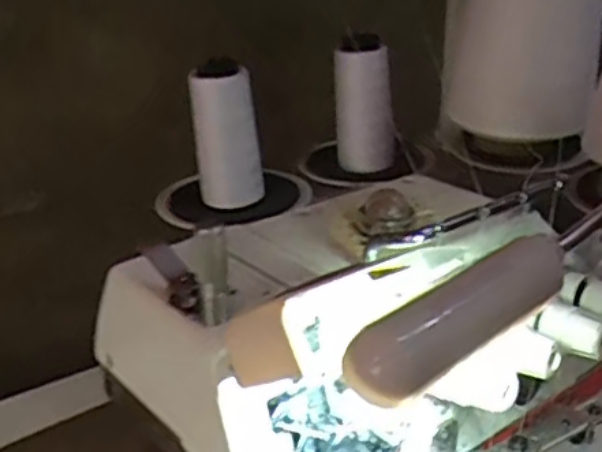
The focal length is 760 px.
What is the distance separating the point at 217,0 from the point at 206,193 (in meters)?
0.292

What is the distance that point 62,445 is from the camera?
0.359 meters

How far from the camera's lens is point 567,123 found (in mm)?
667

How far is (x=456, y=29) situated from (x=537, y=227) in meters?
0.380

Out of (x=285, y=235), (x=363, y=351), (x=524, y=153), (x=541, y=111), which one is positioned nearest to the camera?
(x=363, y=351)

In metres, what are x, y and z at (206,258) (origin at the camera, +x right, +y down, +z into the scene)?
(-0.032, 0.011, 0.265)

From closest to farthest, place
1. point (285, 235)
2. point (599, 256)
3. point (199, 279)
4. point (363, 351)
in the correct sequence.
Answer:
point (363, 351) → point (199, 279) → point (285, 235) → point (599, 256)

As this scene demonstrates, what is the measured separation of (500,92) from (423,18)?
0.333 feet

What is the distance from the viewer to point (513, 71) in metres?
0.644

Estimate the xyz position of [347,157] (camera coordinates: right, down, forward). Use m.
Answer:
(0.043, -0.063, 0.699)

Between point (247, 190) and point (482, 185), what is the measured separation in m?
0.197

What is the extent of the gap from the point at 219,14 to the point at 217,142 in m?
0.280

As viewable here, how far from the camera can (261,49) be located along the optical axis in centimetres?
81.5

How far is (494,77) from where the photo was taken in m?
0.692

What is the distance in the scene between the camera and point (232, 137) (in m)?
0.593

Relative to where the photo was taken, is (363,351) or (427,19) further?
(427,19)

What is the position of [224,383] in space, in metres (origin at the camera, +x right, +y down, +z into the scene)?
(-0.026, 0.054, 0.266)

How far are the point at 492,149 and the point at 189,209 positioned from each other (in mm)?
244

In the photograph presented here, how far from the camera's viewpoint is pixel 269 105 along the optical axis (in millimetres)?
848

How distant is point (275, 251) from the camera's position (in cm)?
32.9

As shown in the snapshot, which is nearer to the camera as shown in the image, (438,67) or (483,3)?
(483,3)

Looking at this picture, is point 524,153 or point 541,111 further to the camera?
point 541,111

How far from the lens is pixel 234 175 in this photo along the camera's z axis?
1.978 feet
